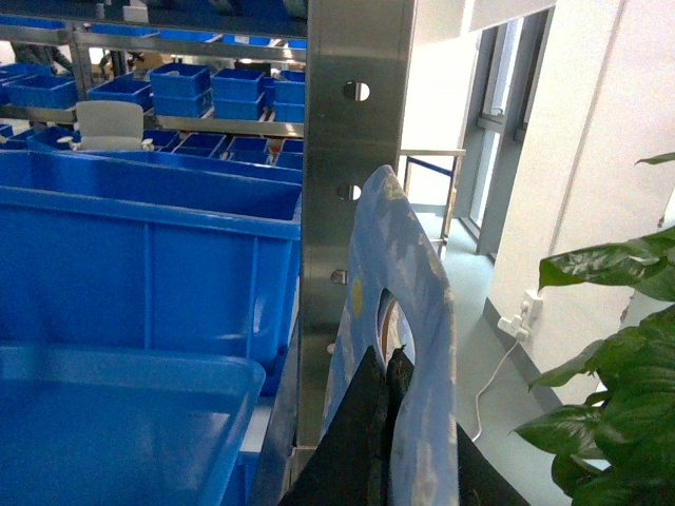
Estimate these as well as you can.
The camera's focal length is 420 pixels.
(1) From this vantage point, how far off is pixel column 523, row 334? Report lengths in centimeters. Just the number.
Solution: 161.2
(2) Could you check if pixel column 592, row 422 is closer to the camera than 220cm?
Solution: Yes.
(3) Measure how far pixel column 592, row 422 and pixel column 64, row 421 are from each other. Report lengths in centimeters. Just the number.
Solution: 96.5
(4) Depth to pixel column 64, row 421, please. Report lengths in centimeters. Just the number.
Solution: 35.7
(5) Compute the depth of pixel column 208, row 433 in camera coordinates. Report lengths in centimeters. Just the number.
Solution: 36.1
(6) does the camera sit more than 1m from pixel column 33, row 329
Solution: No.
